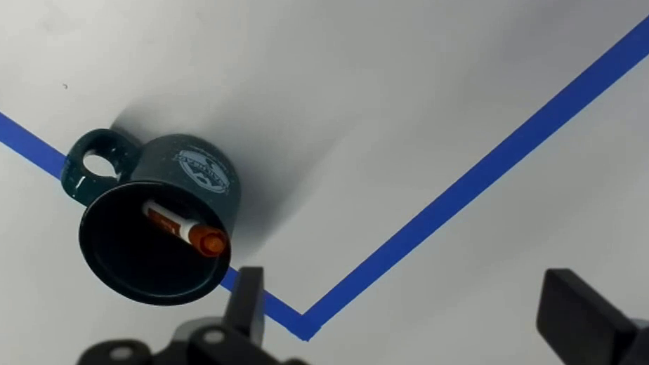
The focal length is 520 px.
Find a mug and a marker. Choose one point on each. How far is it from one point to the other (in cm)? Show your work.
Mug: at (176, 172), depth ≈ 35.1 cm
Marker: at (201, 235), depth ≈ 32.6 cm
Gap across the image ≈ 4.8 cm
Depth gap = 35.1 − 32.6 = 2.5 cm
Distance = √(gap across the image² + depth gap²) = √(4.8² + 2.5²) = 5.4 cm
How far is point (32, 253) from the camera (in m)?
0.48
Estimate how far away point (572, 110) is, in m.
0.39
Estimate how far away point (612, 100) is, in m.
0.39
